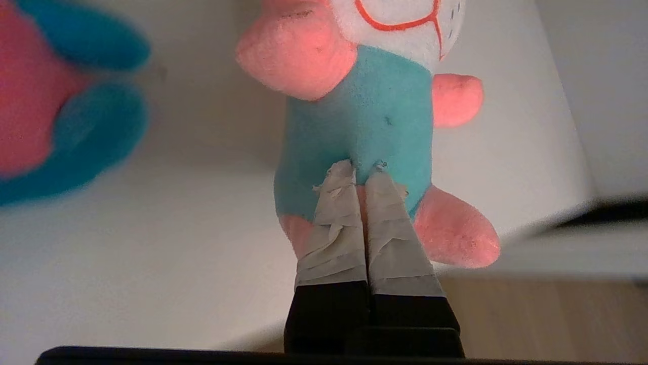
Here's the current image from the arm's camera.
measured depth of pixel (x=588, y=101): 427 mm
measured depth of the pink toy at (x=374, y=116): 148 mm
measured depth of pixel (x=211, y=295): 195 mm
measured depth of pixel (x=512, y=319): 1144 mm
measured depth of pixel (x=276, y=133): 241 mm
